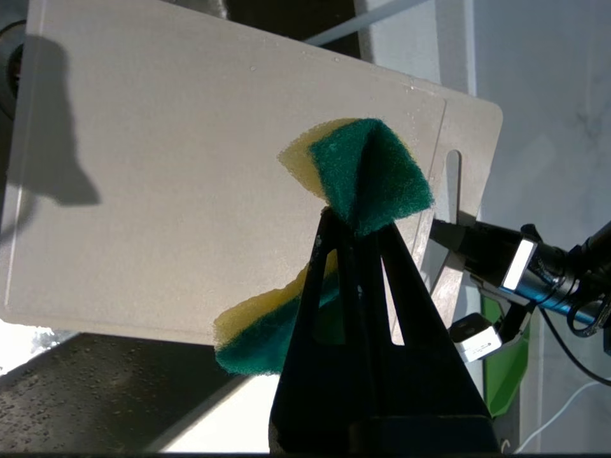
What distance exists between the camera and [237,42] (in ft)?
1.025

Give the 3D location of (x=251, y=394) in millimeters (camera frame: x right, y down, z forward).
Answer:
(-49, 149, 376)

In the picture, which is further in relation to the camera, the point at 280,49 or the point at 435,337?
the point at 280,49

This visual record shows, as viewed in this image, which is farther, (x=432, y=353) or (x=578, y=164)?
(x=578, y=164)

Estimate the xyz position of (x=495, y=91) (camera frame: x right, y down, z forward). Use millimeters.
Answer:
(304, -219, 656)

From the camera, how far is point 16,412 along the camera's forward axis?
14.86 inches

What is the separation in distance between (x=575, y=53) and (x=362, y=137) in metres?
0.621

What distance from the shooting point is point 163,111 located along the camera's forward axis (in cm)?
30.5

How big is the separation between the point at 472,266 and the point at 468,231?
0.110ft

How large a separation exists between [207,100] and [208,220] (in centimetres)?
8.9

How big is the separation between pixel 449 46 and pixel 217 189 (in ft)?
1.652

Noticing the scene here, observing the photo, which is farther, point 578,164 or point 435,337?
point 578,164

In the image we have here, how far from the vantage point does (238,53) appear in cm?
31.4

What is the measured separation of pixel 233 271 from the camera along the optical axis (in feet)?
1.088

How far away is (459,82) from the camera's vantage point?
65.5 centimetres

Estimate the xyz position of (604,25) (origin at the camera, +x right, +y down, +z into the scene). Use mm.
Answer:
(398, -271, 542)

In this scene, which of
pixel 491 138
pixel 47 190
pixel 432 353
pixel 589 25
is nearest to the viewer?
pixel 432 353

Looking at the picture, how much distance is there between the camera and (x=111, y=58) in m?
0.290

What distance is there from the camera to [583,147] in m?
0.622

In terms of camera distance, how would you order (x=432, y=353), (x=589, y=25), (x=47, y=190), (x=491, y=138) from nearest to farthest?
(x=432, y=353) → (x=47, y=190) → (x=491, y=138) → (x=589, y=25)

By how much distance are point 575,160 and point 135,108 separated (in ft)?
2.095

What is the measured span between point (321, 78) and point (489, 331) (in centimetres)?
27.4

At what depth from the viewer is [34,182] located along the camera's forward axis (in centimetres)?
28.6
